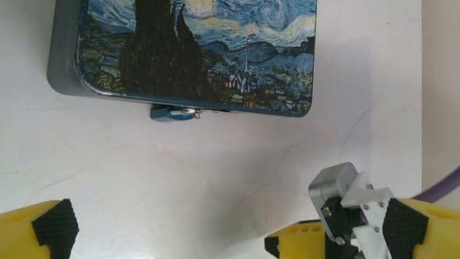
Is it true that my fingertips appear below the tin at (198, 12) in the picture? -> yes
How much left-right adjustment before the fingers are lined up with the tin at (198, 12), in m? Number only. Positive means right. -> -0.016
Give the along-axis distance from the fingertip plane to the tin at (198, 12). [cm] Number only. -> 10.9
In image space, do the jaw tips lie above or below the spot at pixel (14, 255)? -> above
